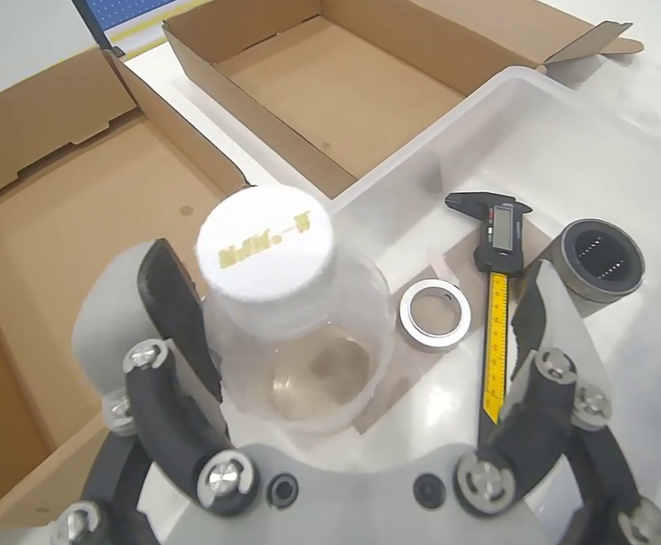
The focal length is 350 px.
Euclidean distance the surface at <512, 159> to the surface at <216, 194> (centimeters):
26
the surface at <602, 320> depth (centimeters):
24
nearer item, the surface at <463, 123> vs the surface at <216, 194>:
surface at <463, 123>
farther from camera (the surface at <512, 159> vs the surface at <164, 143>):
surface at <164, 143>
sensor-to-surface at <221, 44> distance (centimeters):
39
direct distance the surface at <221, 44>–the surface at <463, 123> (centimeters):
33
